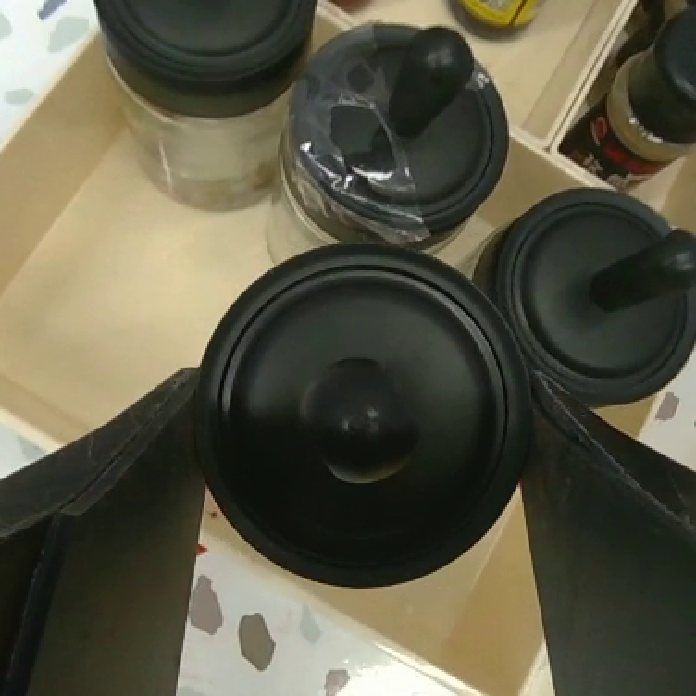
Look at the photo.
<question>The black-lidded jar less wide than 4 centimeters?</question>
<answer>No</answer>
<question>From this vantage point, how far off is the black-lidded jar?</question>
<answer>12.2 centimeters</answer>
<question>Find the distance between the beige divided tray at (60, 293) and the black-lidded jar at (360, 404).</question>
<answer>19.8 centimeters</answer>
